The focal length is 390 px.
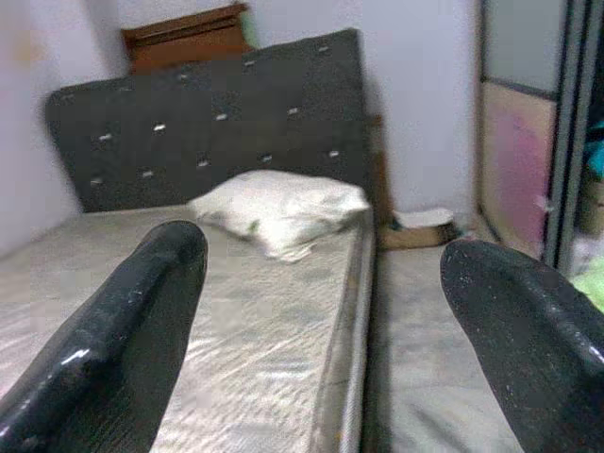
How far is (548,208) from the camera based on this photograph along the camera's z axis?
94.1 cm

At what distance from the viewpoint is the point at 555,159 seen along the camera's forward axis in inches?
35.33

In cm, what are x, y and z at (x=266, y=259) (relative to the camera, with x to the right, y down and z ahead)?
(-9.5, 7.8, 95.0)

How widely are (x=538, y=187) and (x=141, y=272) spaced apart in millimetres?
1107

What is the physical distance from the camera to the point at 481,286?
0.285ft

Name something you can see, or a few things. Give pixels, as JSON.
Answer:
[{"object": "headboard", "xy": [208, 113]}]

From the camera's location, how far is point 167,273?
0.075 meters

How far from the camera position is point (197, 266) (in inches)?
3.73

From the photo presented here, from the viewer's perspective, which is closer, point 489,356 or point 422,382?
point 489,356

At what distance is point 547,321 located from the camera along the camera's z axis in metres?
0.068

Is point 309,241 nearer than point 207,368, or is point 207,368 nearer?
point 207,368

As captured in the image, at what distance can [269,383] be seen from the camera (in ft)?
1.955

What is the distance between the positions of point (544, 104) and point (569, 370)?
3.548 feet

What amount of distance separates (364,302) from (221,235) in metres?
0.480

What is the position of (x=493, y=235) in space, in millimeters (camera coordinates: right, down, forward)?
(644, 27, 1314)

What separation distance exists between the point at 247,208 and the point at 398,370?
610 millimetres

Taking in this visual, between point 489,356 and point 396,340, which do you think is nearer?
point 489,356

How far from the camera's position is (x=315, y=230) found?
1.031 metres
